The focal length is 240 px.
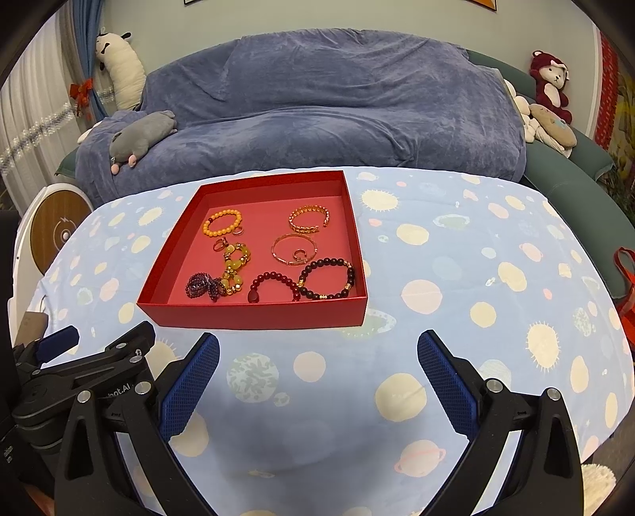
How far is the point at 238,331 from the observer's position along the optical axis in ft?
0.800

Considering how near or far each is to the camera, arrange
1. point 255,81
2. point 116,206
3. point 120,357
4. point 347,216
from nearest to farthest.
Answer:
point 120,357 → point 347,216 → point 116,206 → point 255,81

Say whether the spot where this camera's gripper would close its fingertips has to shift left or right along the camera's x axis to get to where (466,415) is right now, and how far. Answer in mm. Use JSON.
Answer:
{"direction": "right", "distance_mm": 44}

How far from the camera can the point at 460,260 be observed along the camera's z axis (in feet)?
0.949

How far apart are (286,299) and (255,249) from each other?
0.315 ft

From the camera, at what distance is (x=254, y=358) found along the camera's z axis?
22.4 cm

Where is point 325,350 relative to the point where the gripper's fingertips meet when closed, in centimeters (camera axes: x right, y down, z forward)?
(0.5, 4.3, 9.6)

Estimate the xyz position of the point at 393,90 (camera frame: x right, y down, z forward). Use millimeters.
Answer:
(376, -885, 955)

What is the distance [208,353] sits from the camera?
9.2cm

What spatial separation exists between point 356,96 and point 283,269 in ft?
3.621

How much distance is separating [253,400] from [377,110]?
1.203 m

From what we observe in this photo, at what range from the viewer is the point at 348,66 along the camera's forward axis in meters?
0.931

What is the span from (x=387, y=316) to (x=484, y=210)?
0.997 ft

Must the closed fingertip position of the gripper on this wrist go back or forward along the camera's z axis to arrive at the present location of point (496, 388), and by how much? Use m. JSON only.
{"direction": "back", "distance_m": 0.074}

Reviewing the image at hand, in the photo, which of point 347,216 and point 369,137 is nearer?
point 347,216

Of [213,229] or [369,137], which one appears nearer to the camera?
[213,229]

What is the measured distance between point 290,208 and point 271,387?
27.0 centimetres

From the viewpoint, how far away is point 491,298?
9.64 inches

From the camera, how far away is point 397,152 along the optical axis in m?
0.817

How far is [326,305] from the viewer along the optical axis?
20.8 centimetres

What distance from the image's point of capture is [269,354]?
226mm

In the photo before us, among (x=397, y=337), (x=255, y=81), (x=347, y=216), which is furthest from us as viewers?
(x=255, y=81)

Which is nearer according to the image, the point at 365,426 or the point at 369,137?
the point at 365,426

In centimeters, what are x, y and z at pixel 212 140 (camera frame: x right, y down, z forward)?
(-44.1, -52.7, 85.8)

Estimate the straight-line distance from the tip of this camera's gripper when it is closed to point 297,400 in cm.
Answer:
10.5

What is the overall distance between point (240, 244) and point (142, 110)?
166.8 centimetres

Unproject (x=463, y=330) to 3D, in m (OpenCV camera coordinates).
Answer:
(0.154, 0.067, 0.224)
